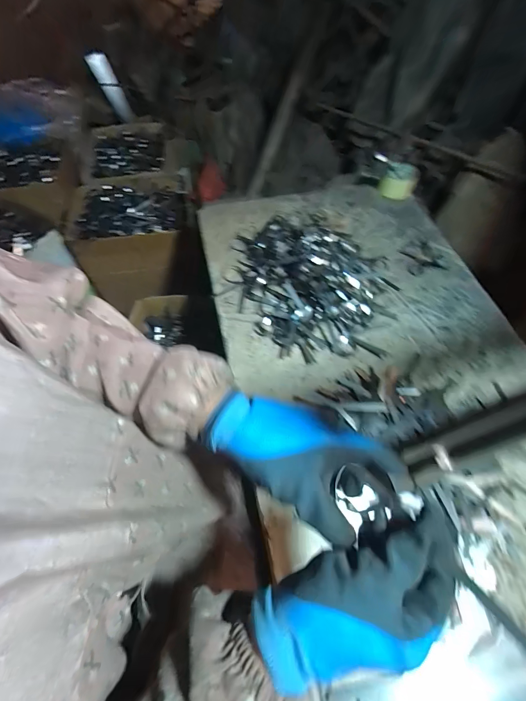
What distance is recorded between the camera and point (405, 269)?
2.250 ft

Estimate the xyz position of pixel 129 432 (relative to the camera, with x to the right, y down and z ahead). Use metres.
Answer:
(-0.112, 0.068, 0.260)

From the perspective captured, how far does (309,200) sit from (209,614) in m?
0.826

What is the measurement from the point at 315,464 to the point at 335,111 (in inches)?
81.16

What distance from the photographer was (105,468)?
23.3cm

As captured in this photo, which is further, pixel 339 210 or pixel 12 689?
pixel 339 210

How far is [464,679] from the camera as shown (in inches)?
13.82

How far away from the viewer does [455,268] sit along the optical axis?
69.1cm

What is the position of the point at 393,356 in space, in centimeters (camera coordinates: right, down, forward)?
(23.8, 1.0, 56.8)

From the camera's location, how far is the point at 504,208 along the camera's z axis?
51.38 inches

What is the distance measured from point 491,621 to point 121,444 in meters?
0.487

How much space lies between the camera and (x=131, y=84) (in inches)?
68.39

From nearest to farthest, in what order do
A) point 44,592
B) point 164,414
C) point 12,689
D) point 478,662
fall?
point 12,689, point 44,592, point 164,414, point 478,662

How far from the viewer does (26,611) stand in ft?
0.564

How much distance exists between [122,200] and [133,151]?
0.377m

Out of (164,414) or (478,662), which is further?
(478,662)

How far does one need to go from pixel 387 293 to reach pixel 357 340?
143 millimetres

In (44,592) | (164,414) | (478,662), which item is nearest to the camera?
(44,592)

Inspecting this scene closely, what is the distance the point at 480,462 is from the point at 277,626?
38.3 cm

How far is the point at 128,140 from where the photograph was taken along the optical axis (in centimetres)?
131.7

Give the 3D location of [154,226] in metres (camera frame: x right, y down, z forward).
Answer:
(-0.362, -0.414, 1.036)

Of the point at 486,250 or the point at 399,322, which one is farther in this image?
the point at 486,250

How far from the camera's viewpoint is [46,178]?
3.888 feet
